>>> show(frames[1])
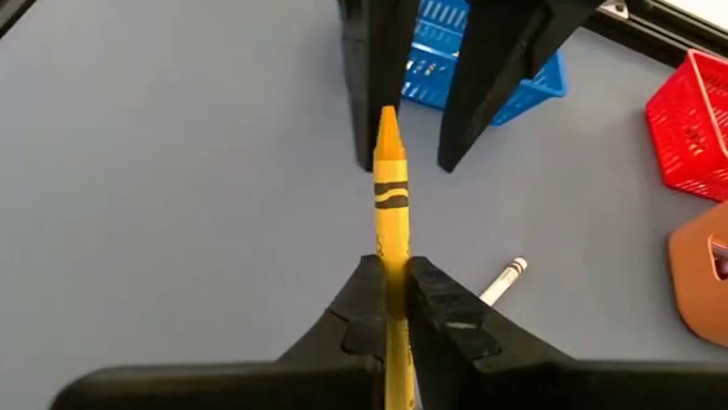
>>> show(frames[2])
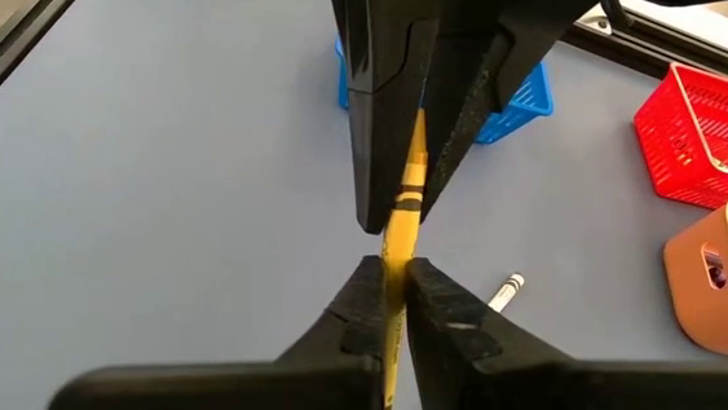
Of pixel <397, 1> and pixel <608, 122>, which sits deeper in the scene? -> Pixel <608, 122>
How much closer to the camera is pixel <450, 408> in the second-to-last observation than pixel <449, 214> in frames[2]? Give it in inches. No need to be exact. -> 9 in
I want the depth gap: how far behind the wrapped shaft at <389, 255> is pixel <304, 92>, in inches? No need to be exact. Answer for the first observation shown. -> 7 in
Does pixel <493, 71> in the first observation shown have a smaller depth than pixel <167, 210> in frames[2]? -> Yes
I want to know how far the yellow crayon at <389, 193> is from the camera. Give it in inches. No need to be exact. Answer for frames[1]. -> 4 in
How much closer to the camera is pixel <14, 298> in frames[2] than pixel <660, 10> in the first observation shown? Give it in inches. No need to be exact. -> 10 in
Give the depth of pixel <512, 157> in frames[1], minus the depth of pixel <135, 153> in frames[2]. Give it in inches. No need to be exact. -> 3 in
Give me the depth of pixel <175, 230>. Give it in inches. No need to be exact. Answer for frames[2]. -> 9 in
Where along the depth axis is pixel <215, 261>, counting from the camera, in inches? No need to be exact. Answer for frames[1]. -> 9 in
